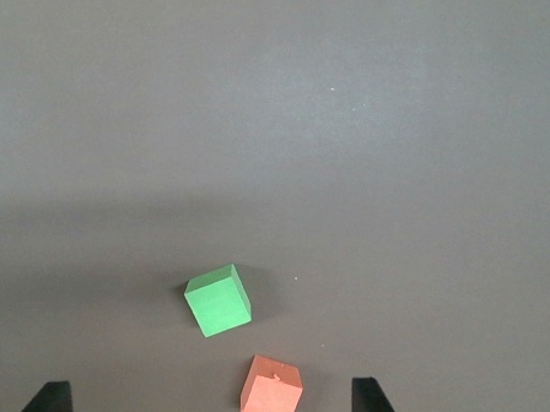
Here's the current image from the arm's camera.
(1) Checking: how far is point column 419, row 93 from my camera right now, in cm? Tell me briefly.
Solution: Maybe 59.5 cm.
(2) How far is point column 114, row 41 from where the picture was taken, in cm? Answer in a sentence.
Solution: It's about 56.2 cm away.
(3) depth of point column 420, row 76
(in cm) Tell me briefly.
Solution: Depth: 59.2 cm.
(4) Checking: how far is point column 539, row 405 from my camera right now, in cm? Answer in a sentence.
Solution: That's 66.0 cm.
(5) I want to know how far point column 263, row 90 is from the camera. (in cm) Tell me briefly.
Solution: Depth: 58.1 cm.
(6) camera to point column 124, row 346 distance pls
(in cm) Answer in a sentence.
Solution: The depth is 61.1 cm.
(7) Length of the straight line joining point column 419, row 93 and point column 539, row 405, in cm? Answer in a sentence.
Solution: It comes to 45.3 cm.
(8) How far off is point column 416, row 358 from whoever took this picture, in cm? Tell me briefly.
Solution: Somewhere near 64.0 cm.
